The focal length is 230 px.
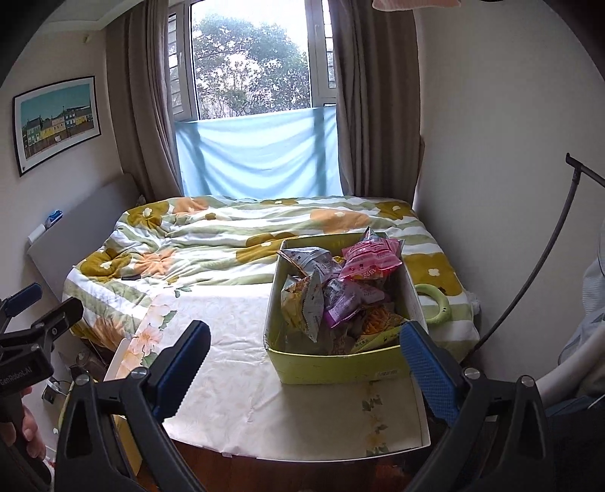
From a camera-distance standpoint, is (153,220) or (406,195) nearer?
(153,220)

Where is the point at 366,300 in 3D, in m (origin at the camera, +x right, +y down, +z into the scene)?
(0.111, 0.074, 0.389)

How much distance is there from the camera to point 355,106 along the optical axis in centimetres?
115.9

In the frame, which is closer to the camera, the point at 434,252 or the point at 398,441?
the point at 398,441

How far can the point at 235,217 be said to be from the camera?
4.050 feet

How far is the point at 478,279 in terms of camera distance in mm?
783

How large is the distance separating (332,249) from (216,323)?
1.069ft

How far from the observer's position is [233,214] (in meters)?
1.26

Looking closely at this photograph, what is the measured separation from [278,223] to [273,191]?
1.975ft

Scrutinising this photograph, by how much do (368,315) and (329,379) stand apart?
0.13 metres

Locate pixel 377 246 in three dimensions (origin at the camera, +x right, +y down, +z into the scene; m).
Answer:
(0.136, -0.019, 0.406)

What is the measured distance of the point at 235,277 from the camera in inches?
35.03

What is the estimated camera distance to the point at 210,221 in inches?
47.24

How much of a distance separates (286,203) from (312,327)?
112.1 cm

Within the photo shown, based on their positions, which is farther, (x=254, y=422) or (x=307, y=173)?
(x=307, y=173)

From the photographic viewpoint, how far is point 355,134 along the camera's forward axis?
1268mm

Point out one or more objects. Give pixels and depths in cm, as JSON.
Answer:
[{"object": "yellow-green snack box", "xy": [333, 365], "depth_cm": 31.1}, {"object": "pink bag", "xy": [373, 259], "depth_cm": 39.5}]

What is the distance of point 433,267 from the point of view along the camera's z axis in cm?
83.9
